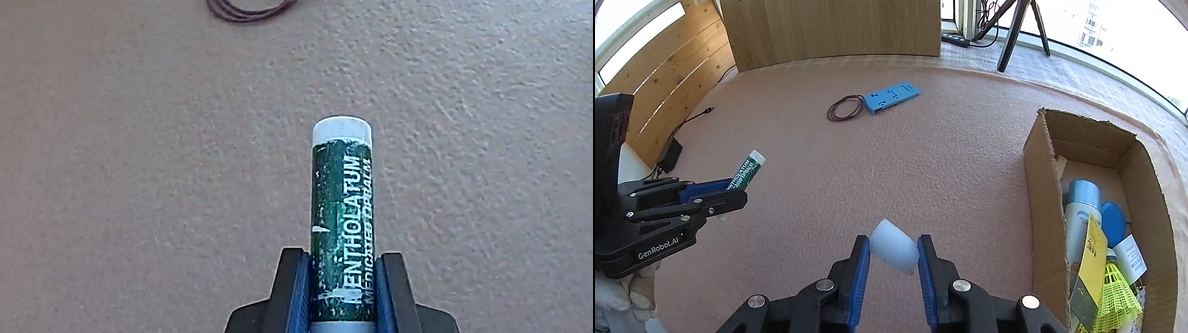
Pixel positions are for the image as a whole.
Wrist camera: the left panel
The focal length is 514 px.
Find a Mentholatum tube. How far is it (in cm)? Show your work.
Location: (339, 220)
Endpoints: (310, 259), (376, 258)
Size in pixels = sqrt((376 - 310)^2 + (259 - 258)^2) = 66 px
Actual size ≈ 1.5 cm
Depth = focal length * actual size / size in pixels = 514 * 1.5 / 66 = 11.7 cm
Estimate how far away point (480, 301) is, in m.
0.193
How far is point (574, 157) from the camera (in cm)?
23.7
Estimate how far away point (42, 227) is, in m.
0.182
